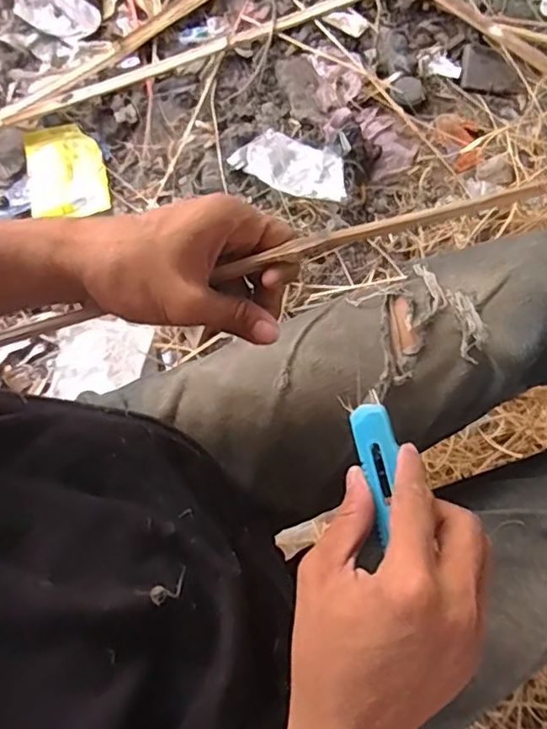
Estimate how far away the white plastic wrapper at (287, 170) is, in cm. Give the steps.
Edge pixels: (228, 158), (347, 197)
True span: about 16.4 cm
Apparent span = sqrt((347 - 228)^2 + (197 - 158)^2) = 125 px
Focal length: about 590 px
Distance from the camera = focal length * true span / apparent span = 590 * 16.4 / 125 = 77.4 cm
